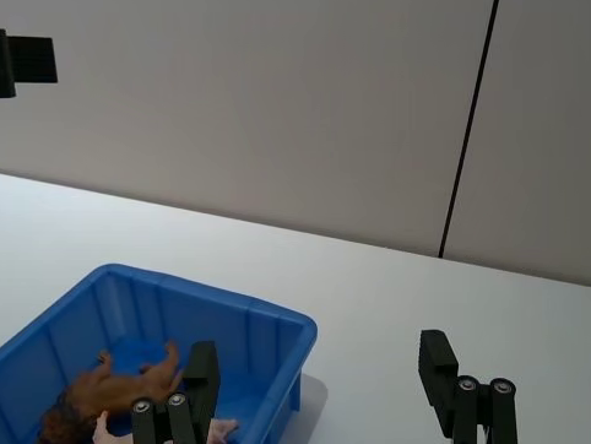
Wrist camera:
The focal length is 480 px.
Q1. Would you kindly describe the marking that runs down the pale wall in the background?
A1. A thin, dark, slightly slanted line runs down the wall.

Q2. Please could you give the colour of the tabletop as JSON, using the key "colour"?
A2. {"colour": "white"}

Q3. Work out how much farther point 545,133 lies from the camera than point 302,342 does. I need it in centimeters.
A3. 12.0 centimeters

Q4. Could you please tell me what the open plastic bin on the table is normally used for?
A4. It is normally used for storing or carrying things.

Q5. Who's closer to the camera, point 575,80 or point 115,239?
A5. point 575,80

Q6. Quick one: point 520,351 nearer the lens than the blue walls seen at 264,326?
A6. no

